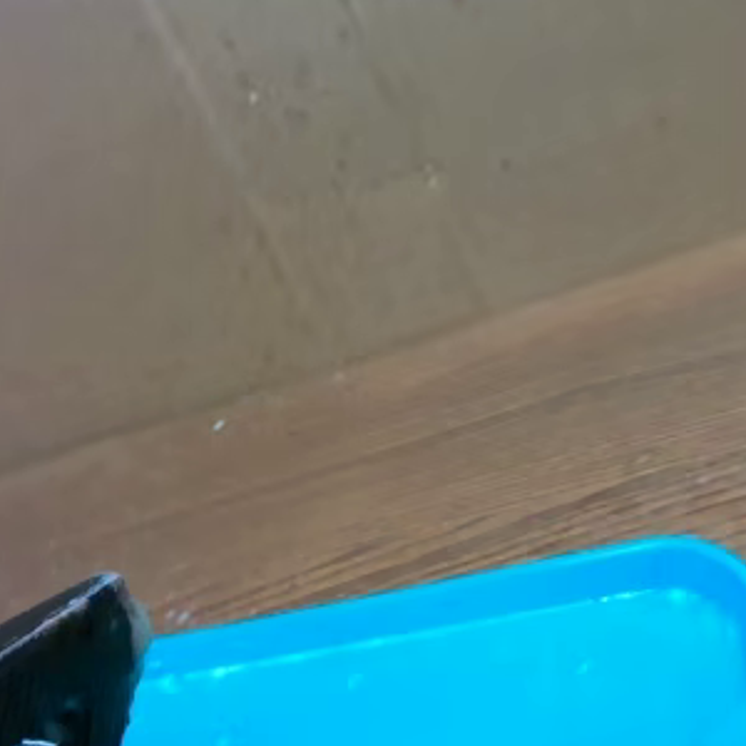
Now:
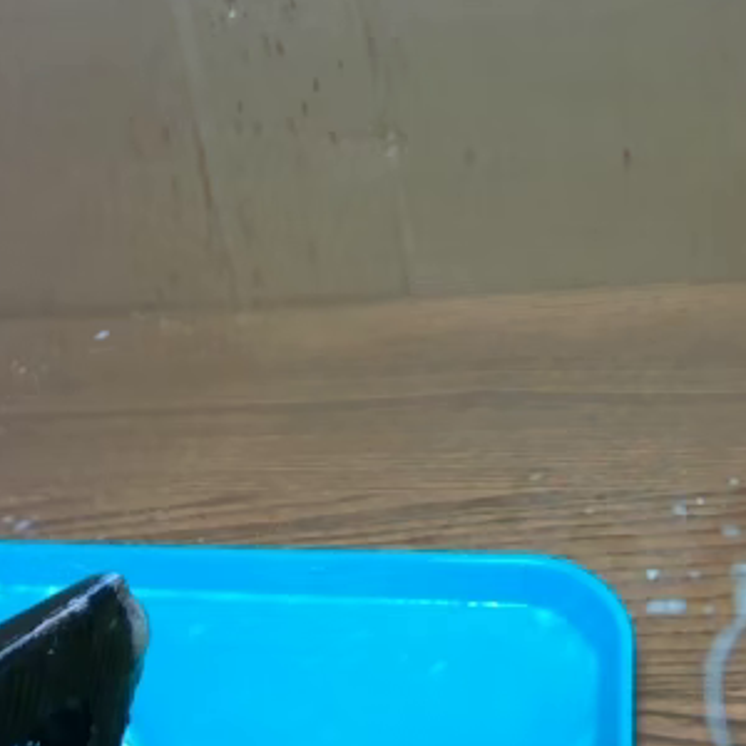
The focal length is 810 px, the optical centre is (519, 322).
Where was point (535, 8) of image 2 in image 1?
[529, 4]
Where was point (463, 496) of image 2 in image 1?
[576, 495]
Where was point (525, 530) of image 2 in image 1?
[642, 515]
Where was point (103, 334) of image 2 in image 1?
[220, 424]
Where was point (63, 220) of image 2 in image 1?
[158, 329]
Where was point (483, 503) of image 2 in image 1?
[596, 498]
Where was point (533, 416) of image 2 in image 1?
[628, 401]
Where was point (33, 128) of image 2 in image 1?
[110, 253]
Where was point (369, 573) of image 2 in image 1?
[499, 591]
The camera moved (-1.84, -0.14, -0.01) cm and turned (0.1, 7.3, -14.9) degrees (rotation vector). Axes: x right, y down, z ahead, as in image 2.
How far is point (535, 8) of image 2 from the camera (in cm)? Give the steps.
In image 1: (529, 4)
Lens distortion: small
With the camera's turn undone = (529, 4) rotated by (-0.1, -7.3, 14.9) degrees = (508, 6)
Shift in x = 508 - 535 = -27 px
Pixels from centre = 508 - 519 = -11 px
Depth = (focal length · move right - pixels from centre · move ahead) / shift = (810 · (-1.84) - (-11) · (-0.01)) / (-27) = (-1490.4 - 0.11) / (-27) = -1490.51 / (-27) = 55.2 cm
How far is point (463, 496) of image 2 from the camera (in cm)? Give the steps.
In image 1: (576, 495)
Lens distortion: small
With the camera's turn undone = (576, 495) rotated by (-0.1, -7.3, 14.9) degrees = (427, 492)
Shift in x = 427 - 463 = -36 px
Pixels from centre = 427 - 519 = -92 px
Depth = (focal length · move right - pixels from centre · move ahead) / shift = (810 · (-1.84) - (-92) · (-0.01)) / (-36) = (-1490.4 - 0.92) / (-36) = -1491.32 / (-36) = 41.4 cm
